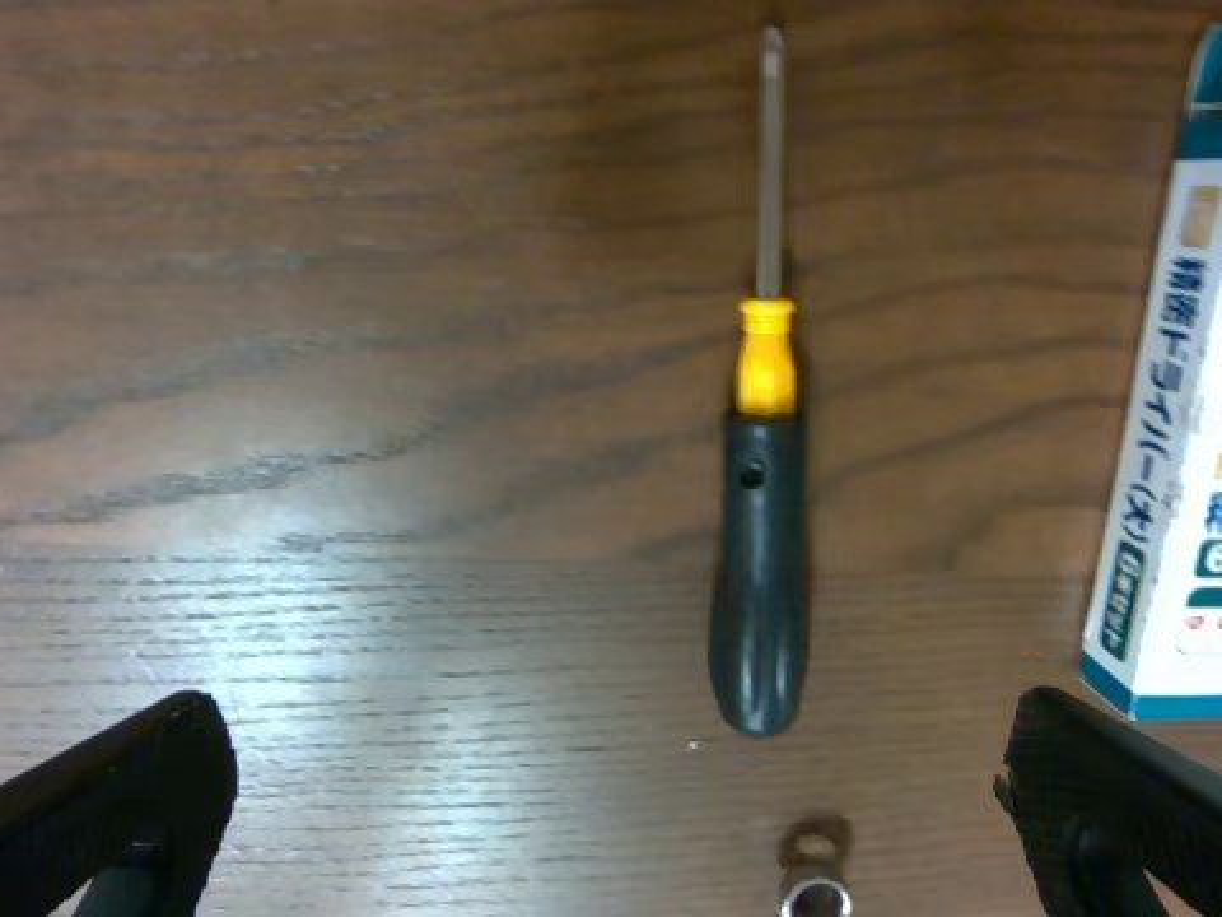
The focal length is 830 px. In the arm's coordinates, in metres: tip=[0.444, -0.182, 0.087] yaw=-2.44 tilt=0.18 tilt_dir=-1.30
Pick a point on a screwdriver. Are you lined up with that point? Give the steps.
Screwdriver: at (759, 589)
Going straight down, the gripper lands at: (573, 495)
Gap right in the image ≈ 0.039 m
Gap up in the image ≈ -0.016 m
Image right, in the arm's axes = (cos(yaw), sin(yaw)) = (cos(-2.44), sin(-2.44)) = (-0.764, -0.645)
Image up, in the arm's axes = (-sin(yaw), cos(yaw)) = (0.645, -0.764)
Move = gap right × image right + gap up × image up = 0.039 × (-0.764, -0.645) + (-0.016) × (0.645, -0.764) = (-0.040, -0.013) m
Goal = tip + move = (0.444, -0.182) + (-0.040, -0.013) = (0.404, -0.195) m
Distance to move = √((-0.040)² + (-0.013)²) = 0.042 m
Lined up (within 0.02 m)? 0.042 ≥ 0.02, so no
